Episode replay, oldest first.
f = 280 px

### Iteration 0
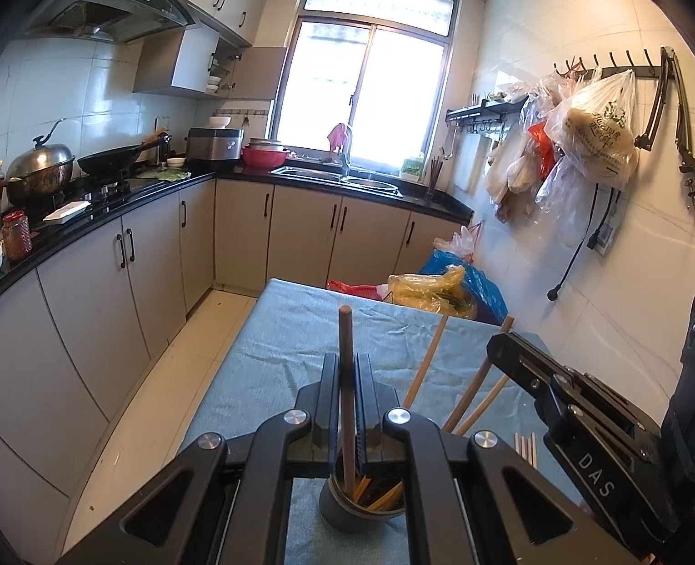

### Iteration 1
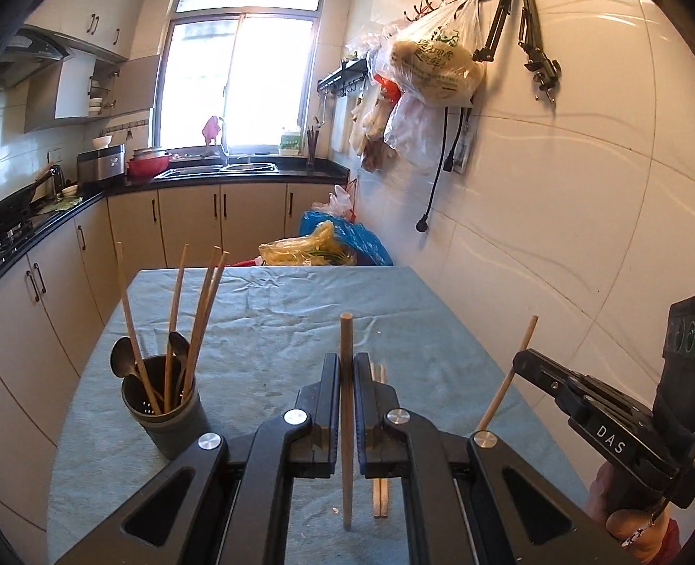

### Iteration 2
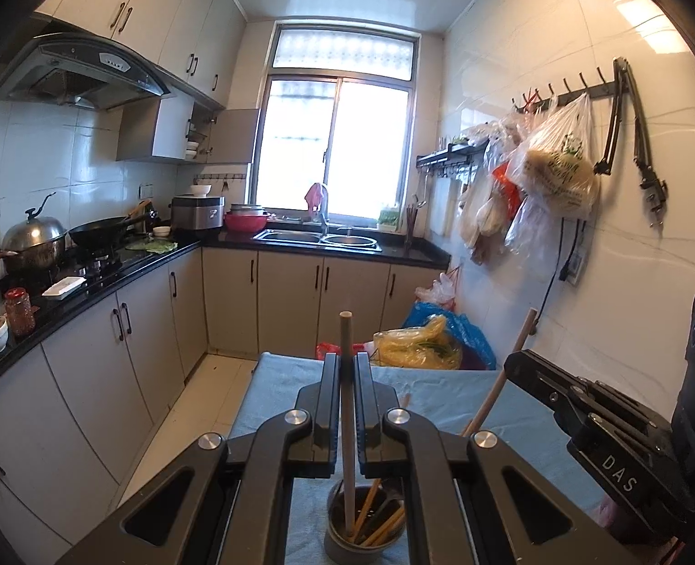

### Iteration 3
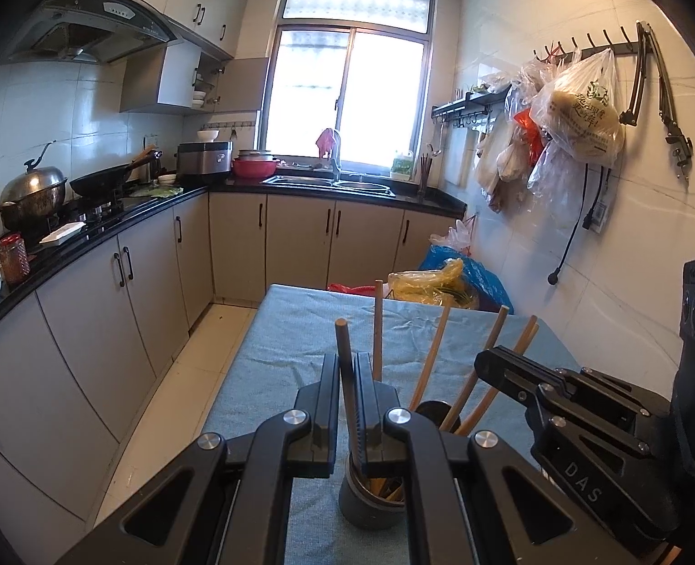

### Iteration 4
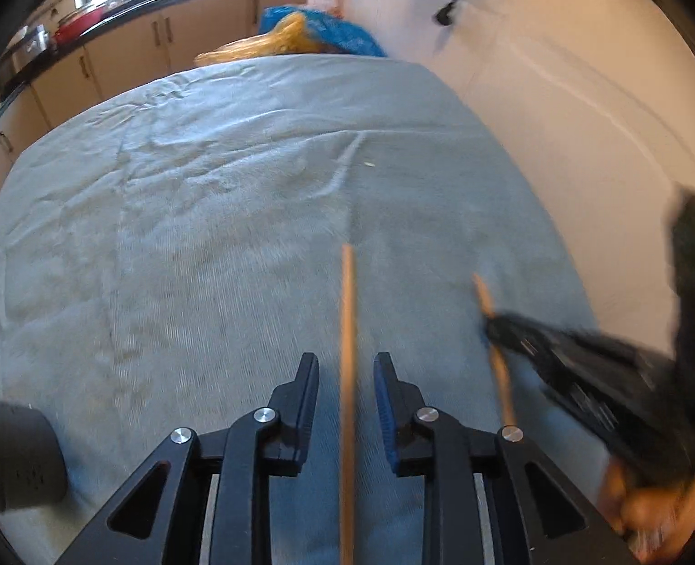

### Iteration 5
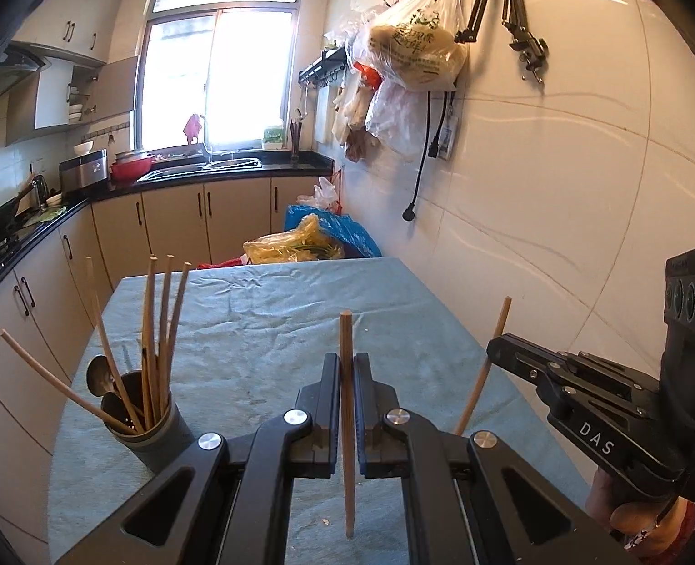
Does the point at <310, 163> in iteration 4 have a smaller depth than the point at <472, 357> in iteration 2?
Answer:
Yes.
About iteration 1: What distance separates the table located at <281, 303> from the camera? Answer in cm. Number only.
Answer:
52.7
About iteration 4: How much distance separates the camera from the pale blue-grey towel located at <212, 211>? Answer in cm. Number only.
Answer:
17.1
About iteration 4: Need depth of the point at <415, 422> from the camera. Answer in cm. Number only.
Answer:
7.2
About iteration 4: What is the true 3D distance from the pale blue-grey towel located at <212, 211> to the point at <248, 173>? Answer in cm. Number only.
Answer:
4.2
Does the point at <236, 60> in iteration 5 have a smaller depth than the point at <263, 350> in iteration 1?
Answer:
No.
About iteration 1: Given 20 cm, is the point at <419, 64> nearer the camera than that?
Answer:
No.
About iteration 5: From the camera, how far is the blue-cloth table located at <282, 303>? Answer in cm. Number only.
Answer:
50.9
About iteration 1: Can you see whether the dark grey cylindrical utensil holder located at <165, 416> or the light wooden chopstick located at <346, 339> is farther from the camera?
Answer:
dark grey cylindrical utensil holder
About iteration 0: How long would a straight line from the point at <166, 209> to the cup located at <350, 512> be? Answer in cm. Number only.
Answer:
121.6
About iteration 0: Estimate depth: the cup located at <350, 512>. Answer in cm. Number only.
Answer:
16.2
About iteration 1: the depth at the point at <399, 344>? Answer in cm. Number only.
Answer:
47.1
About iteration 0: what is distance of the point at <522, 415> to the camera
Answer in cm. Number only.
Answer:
37.7
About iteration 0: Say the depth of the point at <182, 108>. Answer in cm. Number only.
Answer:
142.4
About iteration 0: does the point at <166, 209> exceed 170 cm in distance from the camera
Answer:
No.
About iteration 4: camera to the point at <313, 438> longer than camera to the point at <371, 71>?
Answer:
No.
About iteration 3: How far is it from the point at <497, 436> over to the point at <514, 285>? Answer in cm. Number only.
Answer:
104.5
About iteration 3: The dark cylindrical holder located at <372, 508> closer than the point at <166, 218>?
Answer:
Yes.
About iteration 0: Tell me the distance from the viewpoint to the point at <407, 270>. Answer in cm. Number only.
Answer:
158.0
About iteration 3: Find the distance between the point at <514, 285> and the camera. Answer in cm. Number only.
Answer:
92.5
